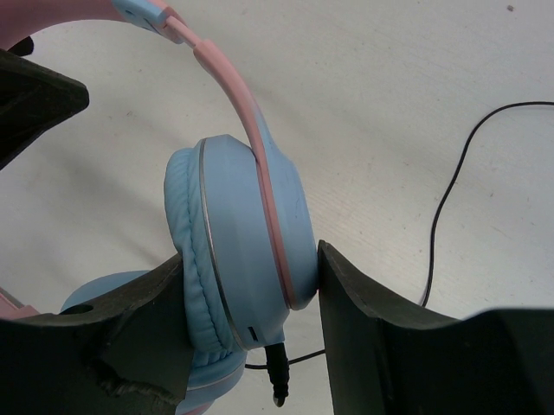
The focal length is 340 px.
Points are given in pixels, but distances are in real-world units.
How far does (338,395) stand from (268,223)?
0.194ft

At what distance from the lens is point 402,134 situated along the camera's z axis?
1.010 ft

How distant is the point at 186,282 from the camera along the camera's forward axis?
0.366 ft

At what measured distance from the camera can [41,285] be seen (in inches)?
12.36

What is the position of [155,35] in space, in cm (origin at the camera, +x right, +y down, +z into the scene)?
(-12.3, -17.8, 33.8)

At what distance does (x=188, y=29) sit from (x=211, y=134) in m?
0.193

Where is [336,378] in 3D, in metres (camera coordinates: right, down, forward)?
(0.019, 0.054, 0.111)

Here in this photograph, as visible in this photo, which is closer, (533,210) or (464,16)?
(533,210)

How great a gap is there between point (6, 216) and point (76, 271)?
9.2 centimetres

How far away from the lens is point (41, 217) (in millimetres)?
322

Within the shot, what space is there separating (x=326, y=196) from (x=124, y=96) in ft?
0.726

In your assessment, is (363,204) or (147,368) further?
(363,204)

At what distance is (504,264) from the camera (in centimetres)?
28.8

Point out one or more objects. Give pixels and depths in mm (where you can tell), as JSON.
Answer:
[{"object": "light-blue ear cup", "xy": [247, 224], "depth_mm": 111}, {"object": "black plug", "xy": [277, 367], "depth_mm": 130}, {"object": "thin black cable", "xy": [448, 189]}]

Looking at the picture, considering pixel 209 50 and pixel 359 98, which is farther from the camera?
pixel 359 98

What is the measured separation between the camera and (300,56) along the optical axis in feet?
1.064

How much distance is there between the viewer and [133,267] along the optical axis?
1.017 ft

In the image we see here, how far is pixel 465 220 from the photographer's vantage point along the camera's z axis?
29.5 cm
